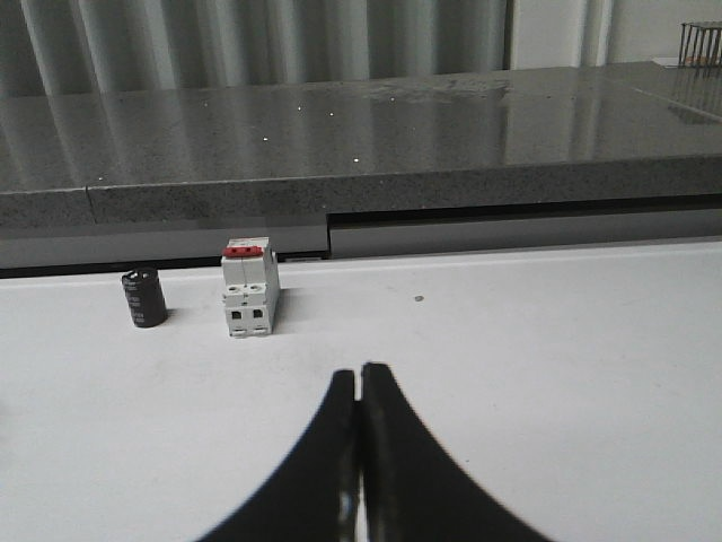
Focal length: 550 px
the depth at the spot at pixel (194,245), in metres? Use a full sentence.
The spot at pixel (194,245) is at a depth of 0.586 meters.
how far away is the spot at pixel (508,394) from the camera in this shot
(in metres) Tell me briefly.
The depth of the spot at pixel (508,394) is 0.391 meters.
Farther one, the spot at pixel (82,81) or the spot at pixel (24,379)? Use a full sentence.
Ranking the spot at pixel (82,81) and the spot at pixel (24,379) by depth, the farther comes out as the spot at pixel (82,81).
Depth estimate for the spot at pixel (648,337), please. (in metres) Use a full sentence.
The camera sees the spot at pixel (648,337) at a depth of 0.443 meters.
